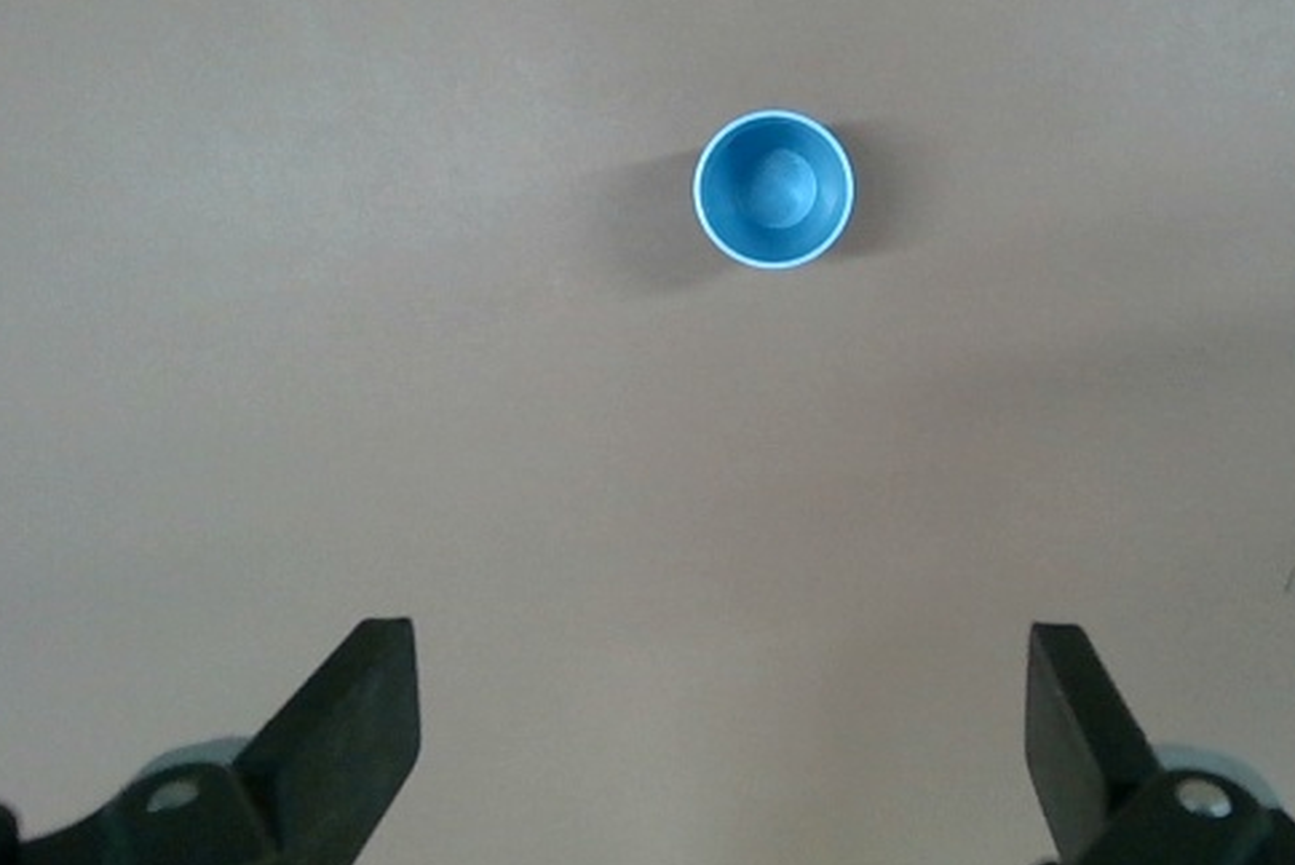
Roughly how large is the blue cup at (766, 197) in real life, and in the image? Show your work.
Actual size ≈ 8.5 cm
Edges: (719, 245), (830, 133)
Size in pixels = √((830 − 719)² + (245 − 133)²) = 158 px
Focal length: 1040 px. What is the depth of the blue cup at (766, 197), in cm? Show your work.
Distance = focal length × actual size ÷ size in pixels = 1040 × 8.5 ÷ 158 = 55.9 cm
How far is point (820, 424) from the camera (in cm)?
63.3
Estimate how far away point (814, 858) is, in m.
0.666
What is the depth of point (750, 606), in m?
0.646
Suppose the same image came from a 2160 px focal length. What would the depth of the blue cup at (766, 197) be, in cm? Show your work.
Distance = focal length × actual size ÷ size in pixels = 2160 × 8.5 ÷ 158 = 116.2 cm
